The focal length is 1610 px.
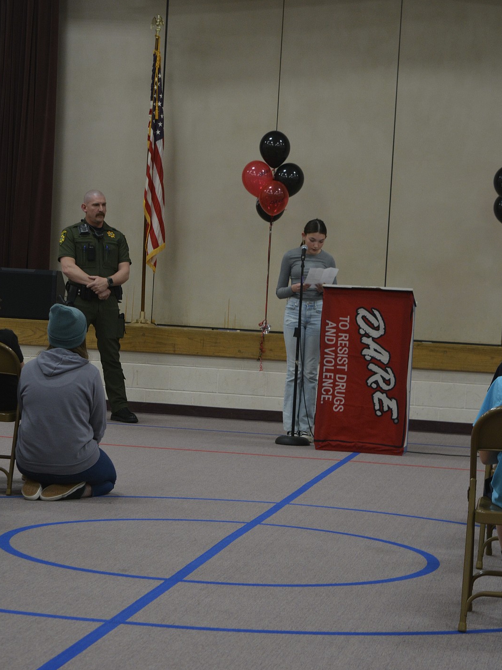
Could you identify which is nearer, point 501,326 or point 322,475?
point 322,475

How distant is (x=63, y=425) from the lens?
717cm

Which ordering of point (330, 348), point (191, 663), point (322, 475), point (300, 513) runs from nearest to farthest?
point (191, 663) < point (300, 513) < point (322, 475) < point (330, 348)

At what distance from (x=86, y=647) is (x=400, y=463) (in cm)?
718

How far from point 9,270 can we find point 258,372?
268 centimetres

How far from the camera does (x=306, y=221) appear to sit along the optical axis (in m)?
17.3

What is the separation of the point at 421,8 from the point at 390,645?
1355cm

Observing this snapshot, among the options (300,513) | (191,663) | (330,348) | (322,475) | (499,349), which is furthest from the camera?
(499,349)

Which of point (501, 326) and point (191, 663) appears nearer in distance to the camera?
point (191, 663)

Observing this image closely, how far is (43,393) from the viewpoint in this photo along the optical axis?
7.22 meters

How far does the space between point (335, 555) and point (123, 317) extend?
7.86 meters

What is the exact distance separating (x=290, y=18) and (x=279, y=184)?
9.53ft

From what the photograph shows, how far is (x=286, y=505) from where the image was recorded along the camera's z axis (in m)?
7.69

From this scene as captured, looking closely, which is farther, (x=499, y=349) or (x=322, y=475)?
(x=499, y=349)

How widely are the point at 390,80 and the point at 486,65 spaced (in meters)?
1.03

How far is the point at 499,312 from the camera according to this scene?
54.9ft

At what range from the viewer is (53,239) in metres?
18.2

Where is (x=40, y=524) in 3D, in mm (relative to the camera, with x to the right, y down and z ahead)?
(-836, 752, 6392)

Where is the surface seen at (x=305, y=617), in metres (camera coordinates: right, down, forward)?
(0.15, 0.79, 4.53)

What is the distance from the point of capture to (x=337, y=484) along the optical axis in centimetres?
901

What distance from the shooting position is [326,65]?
681 inches

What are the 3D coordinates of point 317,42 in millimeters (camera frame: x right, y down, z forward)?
(714, -3144, 17311)

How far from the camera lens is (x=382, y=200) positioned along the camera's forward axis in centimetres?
1708
